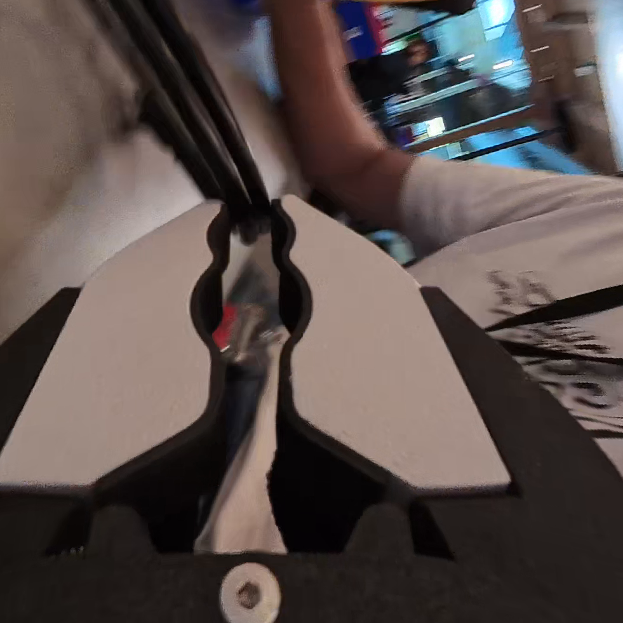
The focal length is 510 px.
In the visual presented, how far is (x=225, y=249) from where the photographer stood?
4.74 inches

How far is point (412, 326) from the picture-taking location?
89mm

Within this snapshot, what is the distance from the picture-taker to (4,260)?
130mm

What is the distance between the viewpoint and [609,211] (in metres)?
0.485

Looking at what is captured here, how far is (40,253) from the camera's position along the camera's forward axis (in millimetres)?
144

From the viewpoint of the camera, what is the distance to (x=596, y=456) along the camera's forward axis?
0.242 ft

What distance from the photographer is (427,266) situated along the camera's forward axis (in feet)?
1.679

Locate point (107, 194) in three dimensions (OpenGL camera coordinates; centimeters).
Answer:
(-7.8, 4.6, -18.3)

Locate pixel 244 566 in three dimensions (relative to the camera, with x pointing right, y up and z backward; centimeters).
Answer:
(-0.7, -2.5, -5.5)

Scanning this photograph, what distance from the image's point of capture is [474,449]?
7.3cm

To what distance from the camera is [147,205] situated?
21.0cm
